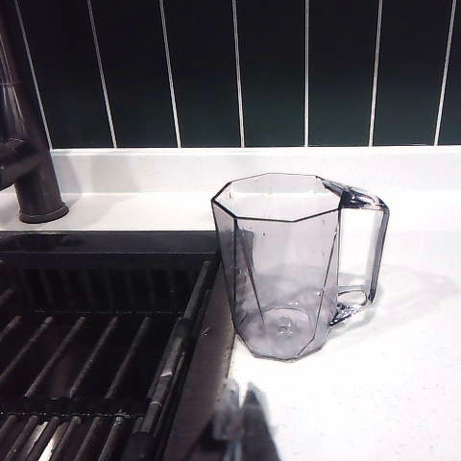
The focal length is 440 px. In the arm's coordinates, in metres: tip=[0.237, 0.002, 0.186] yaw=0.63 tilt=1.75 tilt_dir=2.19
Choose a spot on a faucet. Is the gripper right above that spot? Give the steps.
Faucet: pixel (19, 160)
Going straight down, the gripper lands: below the image
Offset right in the image ≈ -0.251 m
Offset up in the image ≈ 0.338 m
Image right, in the arm's axes = (cos(yaw), sin(yaw)) = (cos(0.63), sin(0.63)) = (0.808, 0.589)
Image up, in the arm's axes = (-sin(yaw), cos(yaw)) = (-0.589, 0.808)
Move = offset right × image right + offset up × image up = -0.251 × (0.808, 0.589) + 0.338 × (-0.589, 0.808) = (-0.402, 0.125) m
Target = tip + move = (0.237, 0.002) + (-0.402, 0.125) = (-0.165, 0.127) m
Distance to move = √((-0.402)² + 0.125²) = 0.421 m
Lined up (within 0.02 m)? 0.421 ≥ 0.02, so no
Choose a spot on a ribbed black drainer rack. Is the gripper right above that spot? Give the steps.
Ribbed black drainer rack: pixel (79, 350)
Going straight down, the gripper lands: below the image
Offset right in the image ≈ -0.179 m
Offset up in the image ≈ 0.243 m
Image right, in the arm's axes = (cos(yaw), sin(yaw)) = (cos(0.63), sin(0.63)) = (0.808, 0.589)
Image up, in the arm's axes = (-sin(yaw), cos(yaw)) = (-0.589, 0.808)
Move = offset right × image right + offset up × image up = -0.179 × (0.808, 0.589) + 0.243 × (-0.589, 0.808) = (-0.288, 0.091) m
Target = tip + move = (0.237, 0.002) + (-0.288, 0.091) = (-0.051, 0.093) m
Distance to move = √((-0.288)² + 0.091²) = 0.302 m
Lined up (within 0.02 m)? 0.302 ≥ 0.02, so no
